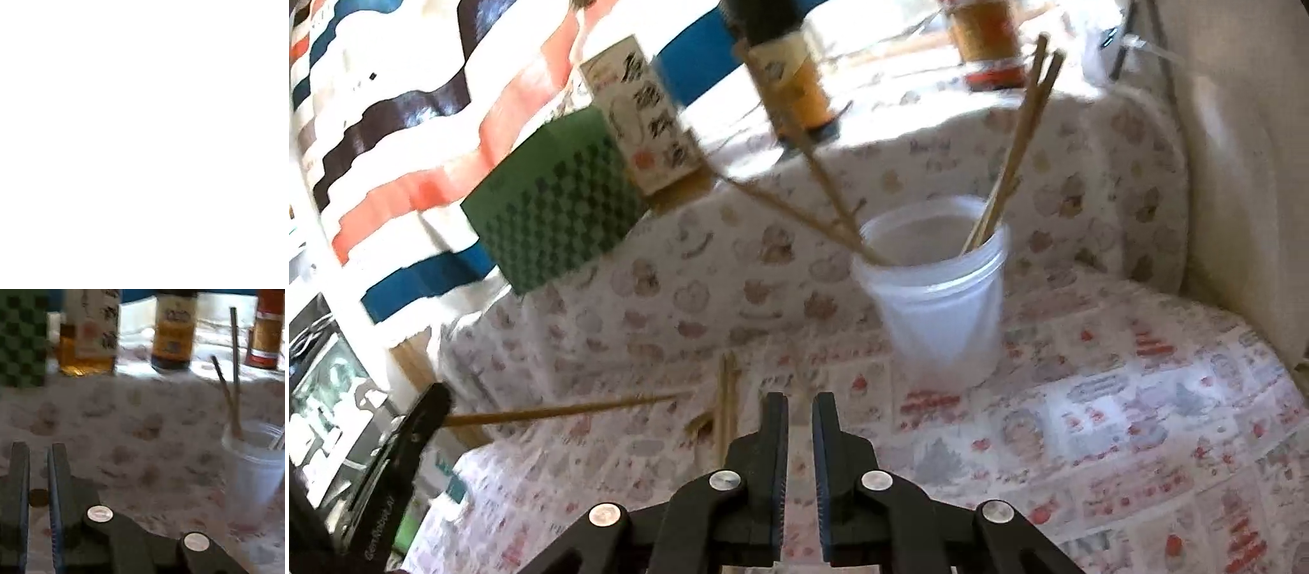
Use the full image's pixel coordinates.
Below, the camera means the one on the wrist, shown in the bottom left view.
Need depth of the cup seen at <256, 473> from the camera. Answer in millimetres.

343 mm

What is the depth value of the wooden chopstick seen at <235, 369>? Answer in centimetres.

33.0 cm

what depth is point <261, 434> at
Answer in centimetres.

41.1 cm

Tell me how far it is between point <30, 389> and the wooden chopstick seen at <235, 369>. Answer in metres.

0.224 m

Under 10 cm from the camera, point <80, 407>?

no

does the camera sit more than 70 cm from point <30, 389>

no

